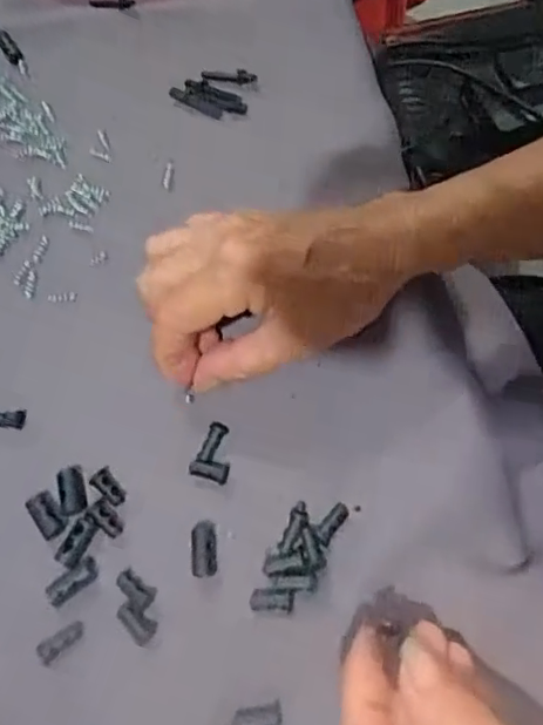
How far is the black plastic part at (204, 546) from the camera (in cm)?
27.1
